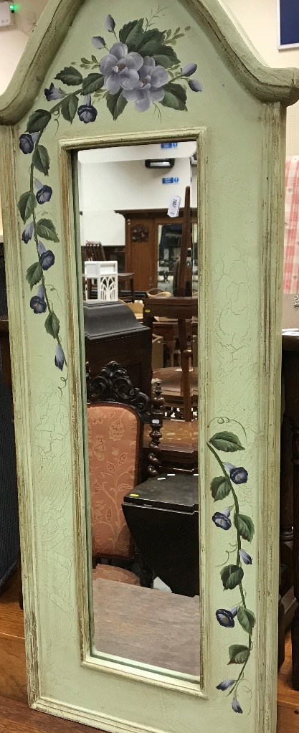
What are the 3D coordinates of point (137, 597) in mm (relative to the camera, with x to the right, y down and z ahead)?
(-24, 450, 1365)

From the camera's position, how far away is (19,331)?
1.31m

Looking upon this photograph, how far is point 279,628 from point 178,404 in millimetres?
480

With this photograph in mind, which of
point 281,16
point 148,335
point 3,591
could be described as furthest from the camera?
point 281,16

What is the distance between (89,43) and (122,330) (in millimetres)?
485

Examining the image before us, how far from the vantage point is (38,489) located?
1.36 m

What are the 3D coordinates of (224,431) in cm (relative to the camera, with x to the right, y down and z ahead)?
(12, 11, 115)

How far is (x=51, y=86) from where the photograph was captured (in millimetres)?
1186

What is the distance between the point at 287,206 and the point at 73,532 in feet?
7.06

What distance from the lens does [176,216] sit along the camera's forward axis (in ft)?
3.72

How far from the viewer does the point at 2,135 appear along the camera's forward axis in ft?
4.09

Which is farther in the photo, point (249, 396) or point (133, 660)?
point (133, 660)

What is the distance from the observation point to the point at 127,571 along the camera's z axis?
137 cm

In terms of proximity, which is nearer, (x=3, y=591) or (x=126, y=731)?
(x=126, y=731)

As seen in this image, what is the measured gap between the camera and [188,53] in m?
1.06

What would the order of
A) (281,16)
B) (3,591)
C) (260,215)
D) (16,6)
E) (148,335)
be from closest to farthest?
(260,215) < (148,335) < (3,591) < (281,16) < (16,6)

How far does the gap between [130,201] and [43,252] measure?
0.65 ft

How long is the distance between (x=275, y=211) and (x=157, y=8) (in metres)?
0.36

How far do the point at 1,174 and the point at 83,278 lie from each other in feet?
0.81

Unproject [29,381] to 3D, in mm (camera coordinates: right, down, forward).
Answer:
(-226, 29, 1321)

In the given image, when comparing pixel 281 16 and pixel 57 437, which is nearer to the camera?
pixel 57 437

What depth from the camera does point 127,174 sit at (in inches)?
45.2

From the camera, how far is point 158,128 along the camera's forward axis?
3.63 ft
